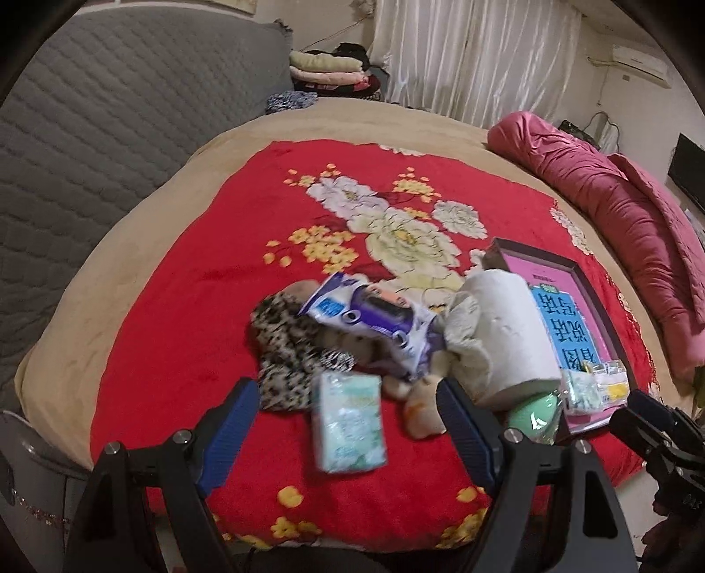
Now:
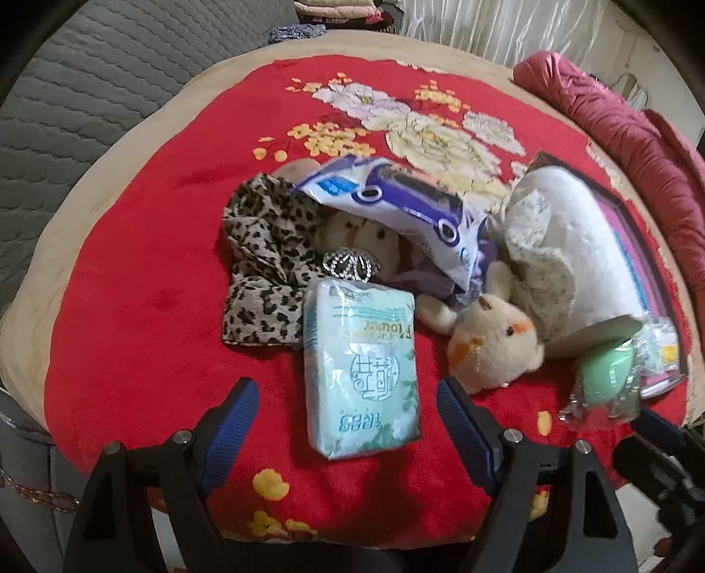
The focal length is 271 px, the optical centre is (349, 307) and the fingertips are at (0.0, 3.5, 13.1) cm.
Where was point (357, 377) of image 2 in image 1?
[344, 428]
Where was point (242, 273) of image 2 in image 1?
[268, 361]
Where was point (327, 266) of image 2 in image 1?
[325, 360]
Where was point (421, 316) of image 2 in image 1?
[385, 390]
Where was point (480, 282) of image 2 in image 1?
[426, 365]
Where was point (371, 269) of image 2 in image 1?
[352, 362]
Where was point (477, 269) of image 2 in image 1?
[424, 357]
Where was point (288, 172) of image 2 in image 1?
[297, 291]
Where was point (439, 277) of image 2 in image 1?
[396, 365]
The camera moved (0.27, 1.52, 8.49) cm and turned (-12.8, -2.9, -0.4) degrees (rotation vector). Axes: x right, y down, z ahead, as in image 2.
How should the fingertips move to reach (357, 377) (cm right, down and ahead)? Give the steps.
Same point in image 1: (344, 428)
Lens distortion: too large to triangulate
Estimated depth ~ 10.8 cm
Right of the camera = (x - centre x) * depth / focal length = (357 - 349) * 10.8 / 271 = 0.3 cm
Down from the camera = (y - centre y) * depth / focal length = (377 - 307) * 10.8 / 271 = 2.8 cm
From the fingertips = (right, down, depth) - fingertips = (0.3, 2.8, 10.8) - (0.0, 3.5, 13.1) = (0.3, -0.7, -2.3) cm
Between the fingers? maybe
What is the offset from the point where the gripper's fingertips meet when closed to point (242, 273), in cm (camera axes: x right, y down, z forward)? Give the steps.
Same point in image 1: (268, 361)
Lens distortion: small
With the camera's turn undone = (268, 361) rotated by (12.8, 2.9, 0.4) degrees = (284, 299)
Shift in x = 284 - 242 = 42 px
Pixels from centre = 284 - 349 = -65 px
Depth = (focal length * move right - pixels from centre * move ahead) / shift = (271 * 0.27 - (-65) * 8.49) / 42 = (73.17 - (-551.85)) / 42 = 625.02 / 42 = 14.9 cm
Right of the camera ~ -6.3 cm
Down from the camera ~ -2.0 cm
From the fingertips = (right, down, depth) - fingertips = (-6.3, -2.0, 14.9) - (0.0, 3.5, 13.1) = (-6.3, -5.5, 1.8) cm
Between the fingers? no
